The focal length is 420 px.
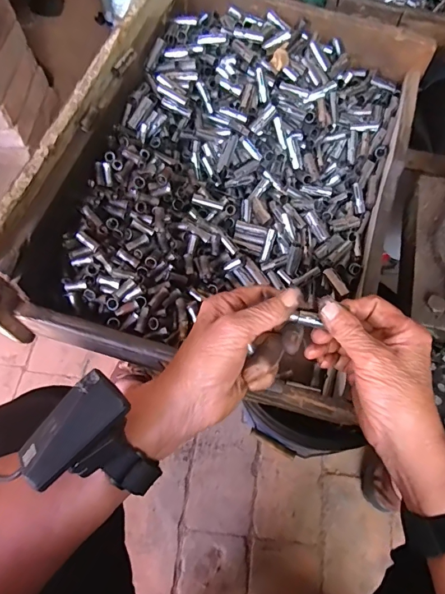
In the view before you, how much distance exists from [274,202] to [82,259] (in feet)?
0.77

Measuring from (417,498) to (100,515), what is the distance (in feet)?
0.72

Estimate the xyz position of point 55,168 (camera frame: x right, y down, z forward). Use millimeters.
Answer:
(-159, -123, 404)

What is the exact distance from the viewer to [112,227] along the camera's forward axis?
17.08 inches

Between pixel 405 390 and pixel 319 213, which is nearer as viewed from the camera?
pixel 405 390

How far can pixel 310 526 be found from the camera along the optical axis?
71.1 centimetres

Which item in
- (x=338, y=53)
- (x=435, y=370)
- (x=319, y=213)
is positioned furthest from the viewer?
(x=338, y=53)

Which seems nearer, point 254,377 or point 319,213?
point 254,377

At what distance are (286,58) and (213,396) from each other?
0.43 m

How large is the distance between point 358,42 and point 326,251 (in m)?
0.29

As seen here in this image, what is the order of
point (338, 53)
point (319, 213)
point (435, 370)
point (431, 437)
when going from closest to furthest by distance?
point (431, 437) < point (435, 370) < point (319, 213) < point (338, 53)

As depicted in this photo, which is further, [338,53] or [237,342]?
[338,53]

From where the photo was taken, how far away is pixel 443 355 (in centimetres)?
43.0

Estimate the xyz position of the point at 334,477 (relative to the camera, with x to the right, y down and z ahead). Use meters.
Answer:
(0.203, 0.326, 0.738)

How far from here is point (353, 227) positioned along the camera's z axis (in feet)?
1.61

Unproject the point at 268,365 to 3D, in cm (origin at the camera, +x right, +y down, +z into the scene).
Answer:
(3.7, 5.4, 32.3)

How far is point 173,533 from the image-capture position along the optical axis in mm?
708

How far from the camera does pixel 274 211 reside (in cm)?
49.1

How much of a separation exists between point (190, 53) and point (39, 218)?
0.28 metres

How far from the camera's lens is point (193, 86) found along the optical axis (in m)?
0.50

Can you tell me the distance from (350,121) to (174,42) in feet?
0.79

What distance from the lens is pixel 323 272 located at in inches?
18.62

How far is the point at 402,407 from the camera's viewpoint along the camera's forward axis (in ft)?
0.94
